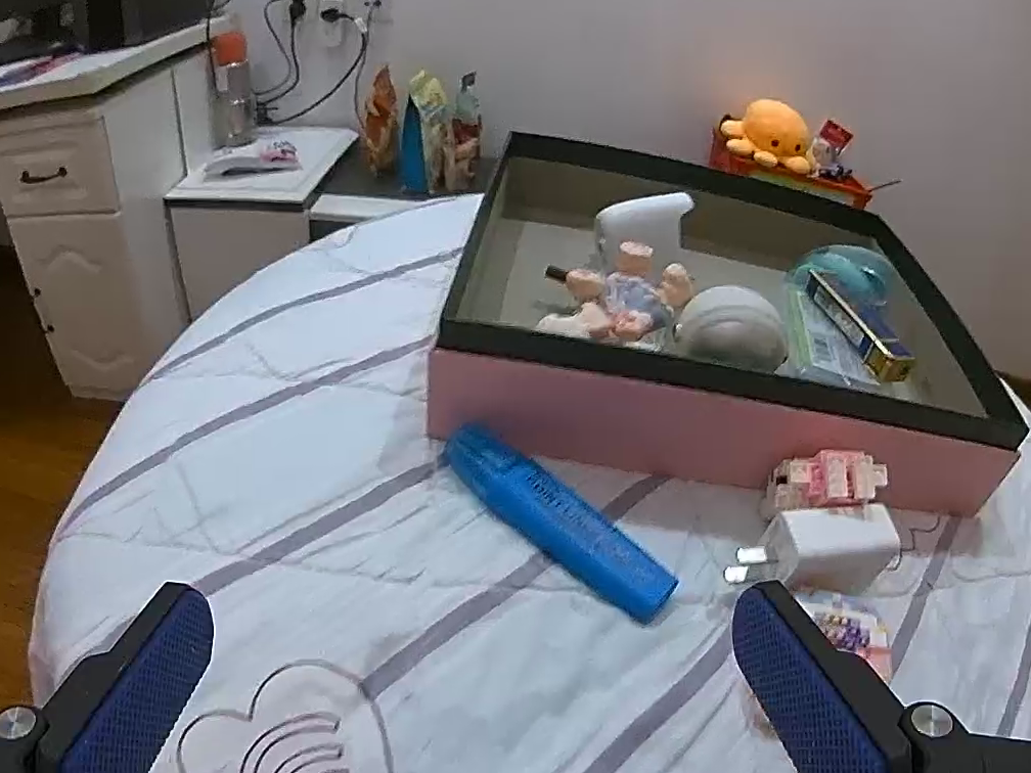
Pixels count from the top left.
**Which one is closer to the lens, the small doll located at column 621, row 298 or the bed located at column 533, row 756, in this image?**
bed

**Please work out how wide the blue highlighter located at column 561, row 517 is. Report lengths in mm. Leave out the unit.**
24

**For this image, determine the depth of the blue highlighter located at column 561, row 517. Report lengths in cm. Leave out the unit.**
21.7

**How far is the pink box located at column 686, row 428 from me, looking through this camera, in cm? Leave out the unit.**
23.4

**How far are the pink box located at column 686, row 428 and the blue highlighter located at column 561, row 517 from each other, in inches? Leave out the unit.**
2.5

